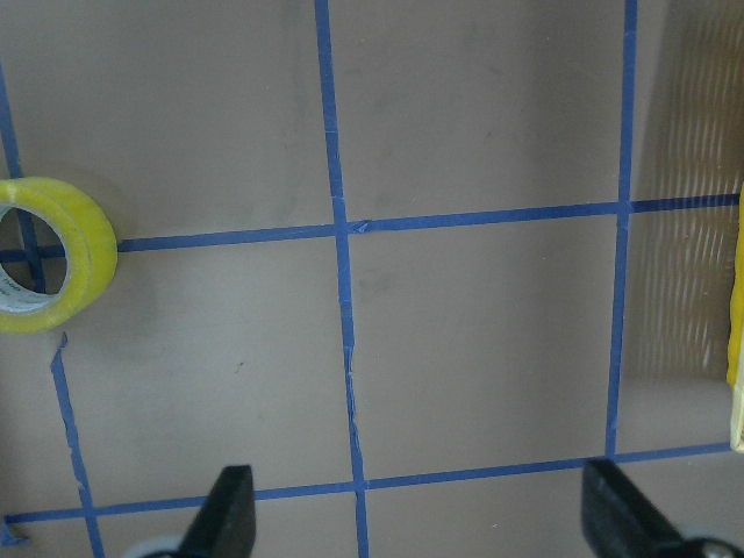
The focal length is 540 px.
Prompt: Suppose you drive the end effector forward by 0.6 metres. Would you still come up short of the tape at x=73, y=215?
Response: No.

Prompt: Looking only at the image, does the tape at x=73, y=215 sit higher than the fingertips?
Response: Yes.

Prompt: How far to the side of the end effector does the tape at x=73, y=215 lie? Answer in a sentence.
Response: The arm's lateral step to align the jaws with the tape at x=73, y=215 is 0.226 metres left.

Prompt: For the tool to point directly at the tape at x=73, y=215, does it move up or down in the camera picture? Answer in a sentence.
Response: For pointing at the tape at x=73, y=215, the required shift in the wrist image is up.

